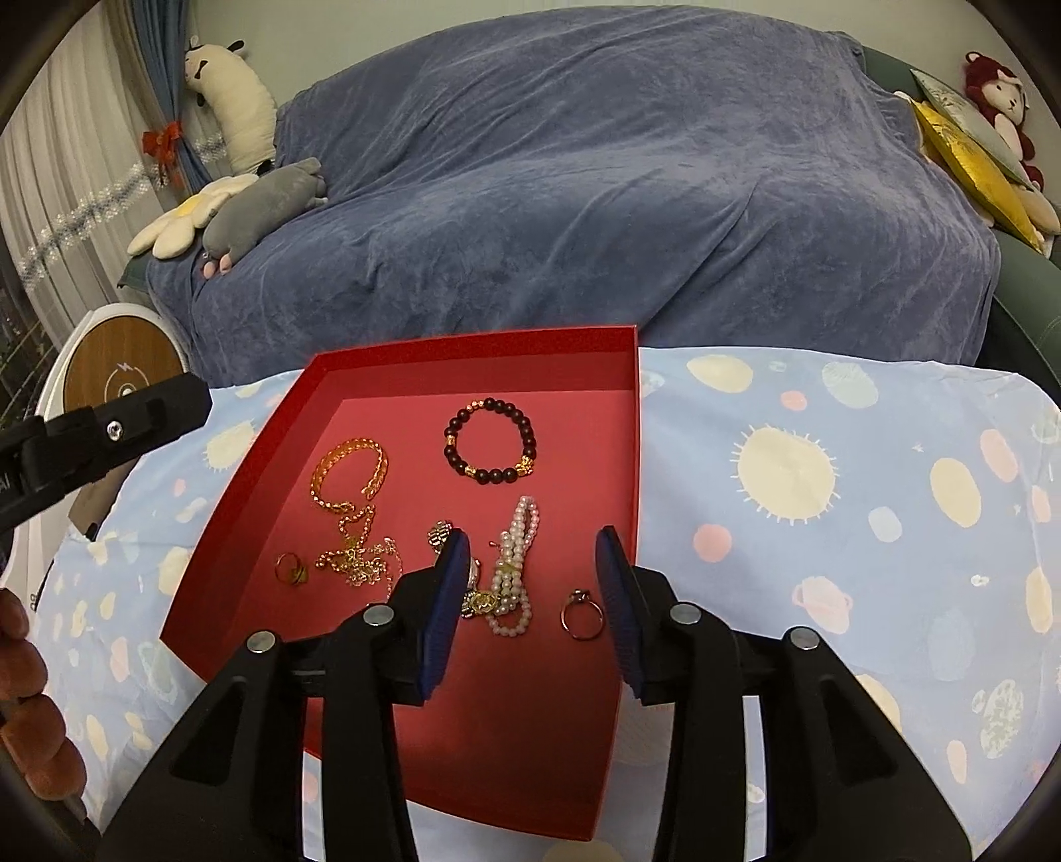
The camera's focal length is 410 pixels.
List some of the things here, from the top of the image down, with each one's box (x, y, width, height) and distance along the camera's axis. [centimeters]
- gray plush toy: [203, 158, 124, 120], 87.1 cm
- red tray: [161, 327, 478, 513], 13.7 cm
- black bead bracelet: [444, 397, 92, 88], 22.7 cm
- gold chain necklace: [310, 438, 93, 161], 20.9 cm
- pearl bracelet: [487, 496, 53, 141], 17.5 cm
- ring: [274, 552, 34, 34], 20.7 cm

